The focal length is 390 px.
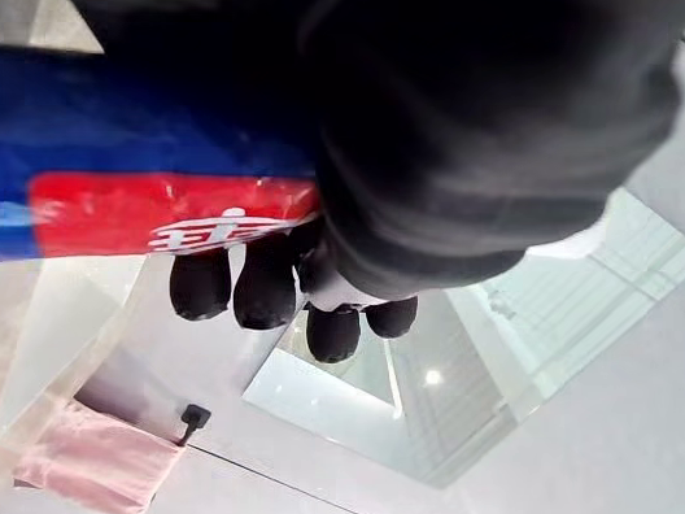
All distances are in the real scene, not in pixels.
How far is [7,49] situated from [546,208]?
0.328 feet

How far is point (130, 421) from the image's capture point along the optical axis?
89.6cm

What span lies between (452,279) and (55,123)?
0.260ft

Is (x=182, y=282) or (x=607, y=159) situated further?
(x=182, y=282)

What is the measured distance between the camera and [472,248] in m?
0.08

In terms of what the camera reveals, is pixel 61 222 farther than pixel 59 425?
No

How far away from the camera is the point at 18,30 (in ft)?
0.54

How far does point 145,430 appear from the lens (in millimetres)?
902

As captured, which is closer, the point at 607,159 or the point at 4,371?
the point at 607,159

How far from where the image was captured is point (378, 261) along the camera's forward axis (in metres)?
0.09

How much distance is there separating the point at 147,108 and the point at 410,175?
5.2cm

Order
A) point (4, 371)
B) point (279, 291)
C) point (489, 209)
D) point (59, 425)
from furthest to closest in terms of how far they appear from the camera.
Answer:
point (59, 425)
point (4, 371)
point (279, 291)
point (489, 209)

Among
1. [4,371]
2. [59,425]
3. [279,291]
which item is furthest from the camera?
[59,425]

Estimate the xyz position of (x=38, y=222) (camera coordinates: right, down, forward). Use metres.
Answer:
(-0.049, -0.006, 0.062)

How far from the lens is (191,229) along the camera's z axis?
0.282 ft

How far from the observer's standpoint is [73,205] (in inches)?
2.49

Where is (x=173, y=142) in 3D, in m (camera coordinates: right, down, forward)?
(-0.033, -0.022, 0.075)

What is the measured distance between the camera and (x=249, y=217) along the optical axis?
9.4 centimetres

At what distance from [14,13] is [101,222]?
0.16 m

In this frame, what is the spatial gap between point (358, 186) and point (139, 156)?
3.9cm

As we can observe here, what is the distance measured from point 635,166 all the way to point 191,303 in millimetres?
124

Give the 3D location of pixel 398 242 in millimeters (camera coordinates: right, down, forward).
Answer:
(11, -3, 76)

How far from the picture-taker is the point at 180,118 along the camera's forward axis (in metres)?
0.08
